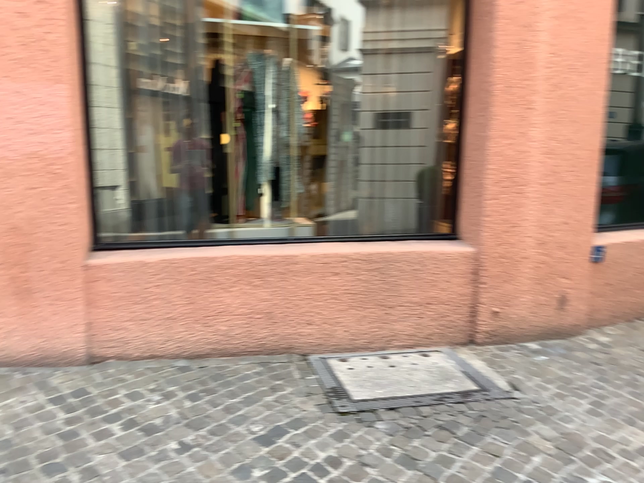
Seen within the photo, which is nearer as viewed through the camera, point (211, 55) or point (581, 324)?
point (211, 55)

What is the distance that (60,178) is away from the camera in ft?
9.09

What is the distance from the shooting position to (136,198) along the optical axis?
338 cm

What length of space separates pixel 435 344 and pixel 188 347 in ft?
5.12

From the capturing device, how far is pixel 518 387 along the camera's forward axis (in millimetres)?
2928

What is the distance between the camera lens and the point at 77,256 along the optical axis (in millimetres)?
2875

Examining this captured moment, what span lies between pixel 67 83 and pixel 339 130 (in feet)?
5.46

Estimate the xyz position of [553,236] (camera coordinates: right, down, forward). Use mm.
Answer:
(1563, -35, 3525)

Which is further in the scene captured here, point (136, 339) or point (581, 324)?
point (581, 324)

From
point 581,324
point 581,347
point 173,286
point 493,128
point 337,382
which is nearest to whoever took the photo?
point 337,382

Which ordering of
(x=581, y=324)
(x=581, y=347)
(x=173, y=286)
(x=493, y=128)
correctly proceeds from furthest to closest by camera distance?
(x=581, y=324)
(x=581, y=347)
(x=493, y=128)
(x=173, y=286)

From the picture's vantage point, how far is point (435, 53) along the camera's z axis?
3680 millimetres

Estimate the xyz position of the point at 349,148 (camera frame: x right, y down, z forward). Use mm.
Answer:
(224, -634, 3629)

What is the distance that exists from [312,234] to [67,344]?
1696 millimetres

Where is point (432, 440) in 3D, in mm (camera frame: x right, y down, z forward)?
(515, 880, 2369)

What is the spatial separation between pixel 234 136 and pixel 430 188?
1.43m

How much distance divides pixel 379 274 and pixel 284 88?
1.46 metres

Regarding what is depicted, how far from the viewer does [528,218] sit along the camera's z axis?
3.44 m

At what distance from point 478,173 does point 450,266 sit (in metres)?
0.62

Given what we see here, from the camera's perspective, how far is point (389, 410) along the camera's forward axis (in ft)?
8.57

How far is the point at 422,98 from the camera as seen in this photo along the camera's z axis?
3697 mm

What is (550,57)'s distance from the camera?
3307 millimetres

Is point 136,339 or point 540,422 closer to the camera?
point 540,422
